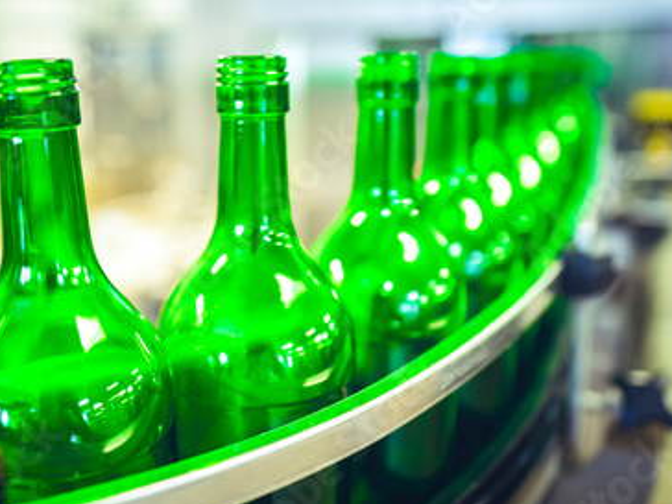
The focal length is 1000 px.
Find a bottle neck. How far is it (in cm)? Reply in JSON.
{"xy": [43, 207], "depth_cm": 35.0}
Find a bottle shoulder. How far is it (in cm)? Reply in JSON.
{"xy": [54, 331], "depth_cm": 35.7}
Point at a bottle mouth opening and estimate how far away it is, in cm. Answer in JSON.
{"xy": [34, 95], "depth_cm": 33.0}
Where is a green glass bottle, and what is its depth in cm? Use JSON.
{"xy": [394, 274], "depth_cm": 44.7}
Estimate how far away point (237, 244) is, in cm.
39.8
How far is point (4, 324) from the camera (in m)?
0.36
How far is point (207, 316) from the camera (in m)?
0.40
